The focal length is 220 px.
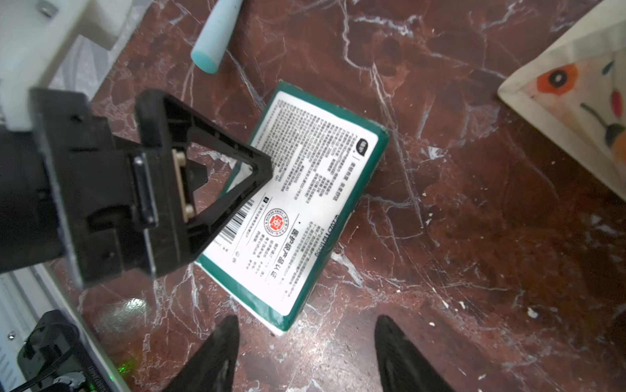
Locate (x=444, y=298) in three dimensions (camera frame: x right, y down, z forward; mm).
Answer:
(99, 72, 174)

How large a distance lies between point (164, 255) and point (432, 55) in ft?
0.772

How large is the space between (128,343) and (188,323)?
0.257 ft

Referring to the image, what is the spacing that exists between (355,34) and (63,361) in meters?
0.420

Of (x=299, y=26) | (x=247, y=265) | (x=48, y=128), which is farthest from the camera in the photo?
(x=299, y=26)

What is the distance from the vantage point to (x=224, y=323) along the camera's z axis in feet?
0.281

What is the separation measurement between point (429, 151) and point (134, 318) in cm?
32.4

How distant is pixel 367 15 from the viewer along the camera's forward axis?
0.697ft

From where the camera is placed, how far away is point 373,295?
0.603ft

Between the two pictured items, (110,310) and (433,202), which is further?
(110,310)

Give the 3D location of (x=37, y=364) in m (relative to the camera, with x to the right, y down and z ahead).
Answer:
(-0.286, 0.163, 0.220)

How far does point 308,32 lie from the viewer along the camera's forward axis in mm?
223

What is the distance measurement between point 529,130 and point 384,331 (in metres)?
0.184

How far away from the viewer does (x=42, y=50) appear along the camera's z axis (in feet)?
0.296

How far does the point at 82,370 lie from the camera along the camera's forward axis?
0.221 metres

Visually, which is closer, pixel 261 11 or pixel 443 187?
pixel 443 187

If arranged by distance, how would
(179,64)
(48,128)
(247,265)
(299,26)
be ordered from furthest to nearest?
1. (179,64)
2. (299,26)
3. (247,265)
4. (48,128)

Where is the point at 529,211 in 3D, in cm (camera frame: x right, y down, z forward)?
(15.6, 1.1, 16.9)

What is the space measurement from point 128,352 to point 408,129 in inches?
13.42

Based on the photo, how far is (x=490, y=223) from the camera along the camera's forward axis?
0.568 ft

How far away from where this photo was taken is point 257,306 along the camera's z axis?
0.143 m

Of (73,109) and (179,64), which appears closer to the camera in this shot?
(73,109)

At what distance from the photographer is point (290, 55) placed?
225 mm
